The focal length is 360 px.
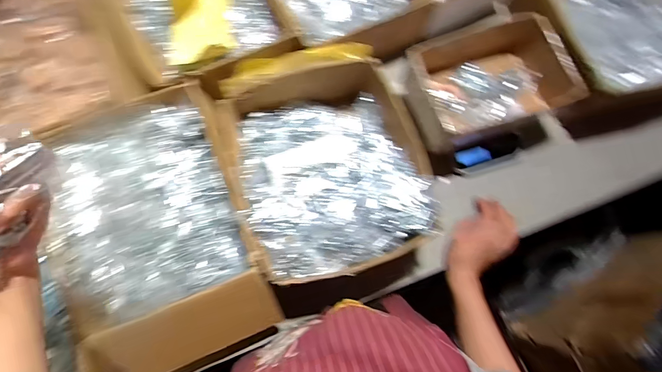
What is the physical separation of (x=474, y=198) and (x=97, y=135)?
0.631m

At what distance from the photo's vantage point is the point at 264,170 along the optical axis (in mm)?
567

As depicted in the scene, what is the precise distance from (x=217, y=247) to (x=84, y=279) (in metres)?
0.179

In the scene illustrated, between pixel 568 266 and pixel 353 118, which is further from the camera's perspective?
pixel 568 266

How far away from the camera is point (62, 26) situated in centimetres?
62.5

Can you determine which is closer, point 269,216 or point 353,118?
point 269,216

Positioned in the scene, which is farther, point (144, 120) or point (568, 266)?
point (568, 266)

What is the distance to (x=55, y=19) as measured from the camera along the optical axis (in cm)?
62.6

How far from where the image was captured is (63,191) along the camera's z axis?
20.99 inches

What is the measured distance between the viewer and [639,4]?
2.332 feet

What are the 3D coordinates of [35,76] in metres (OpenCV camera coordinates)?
(-0.487, -0.181, 0.600)

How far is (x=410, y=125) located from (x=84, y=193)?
0.498 m

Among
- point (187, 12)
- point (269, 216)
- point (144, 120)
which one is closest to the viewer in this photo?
point (269, 216)

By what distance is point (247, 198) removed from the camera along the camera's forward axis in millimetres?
545

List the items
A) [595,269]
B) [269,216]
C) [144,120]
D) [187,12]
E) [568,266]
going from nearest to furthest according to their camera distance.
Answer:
[269,216]
[144,120]
[187,12]
[595,269]
[568,266]

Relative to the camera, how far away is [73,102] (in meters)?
0.612

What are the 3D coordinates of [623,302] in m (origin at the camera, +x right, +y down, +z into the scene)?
(0.594, 0.237, 0.733)

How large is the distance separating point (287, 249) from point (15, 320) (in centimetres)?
29.2

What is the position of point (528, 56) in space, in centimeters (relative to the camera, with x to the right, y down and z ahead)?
(35.3, -23.1, 64.7)

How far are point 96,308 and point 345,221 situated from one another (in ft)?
1.162

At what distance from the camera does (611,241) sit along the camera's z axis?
889 mm

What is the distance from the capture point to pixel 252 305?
20.66 inches

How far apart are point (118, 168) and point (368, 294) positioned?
448 mm
